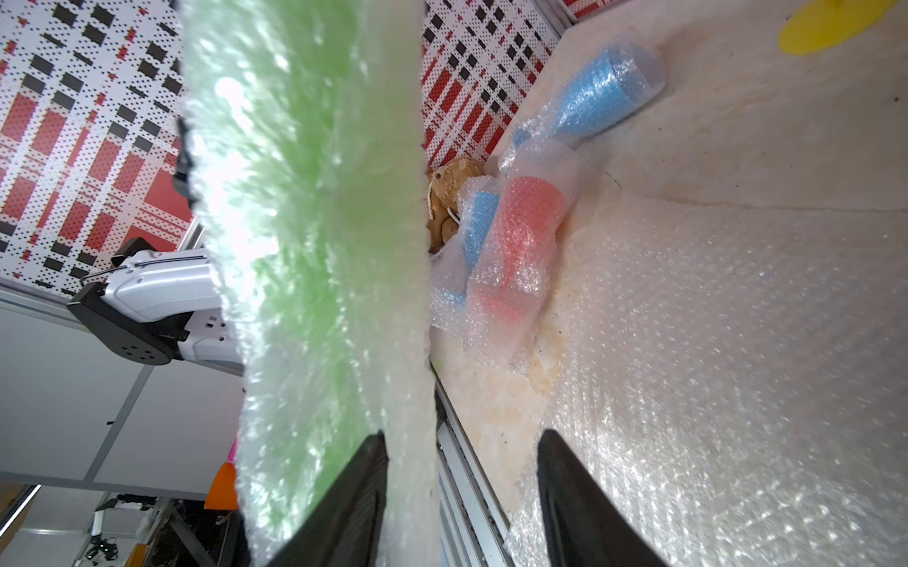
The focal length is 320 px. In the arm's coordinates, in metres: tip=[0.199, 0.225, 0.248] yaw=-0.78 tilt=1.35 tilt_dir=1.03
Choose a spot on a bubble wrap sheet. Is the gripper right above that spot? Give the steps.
Bubble wrap sheet: at (729, 398)
Where the gripper would land: (715, 549)
Error right in the image ≈ 0.051 m
Error up in the image ≈ 0.076 m
Image right, in the arm's axes = (cos(yaw), sin(yaw)) = (cos(-0.78), sin(-0.78)) = (0.711, -0.703)
Image up, in the arm's axes = (-sin(yaw), cos(yaw)) = (0.703, 0.711)
Move = error right × image right + error up × image up = 0.051 × (0.711, -0.703) + 0.076 × (0.703, 0.711) = (0.090, 0.018) m
Target = tip + move = (0.199, 0.225) + (0.090, 0.018) = (0.289, 0.243) m
Length of the move = √(0.090² + 0.018²) = 0.092 m
Lined up (within 0.02 m)? 0.092 ≥ 0.02, so no
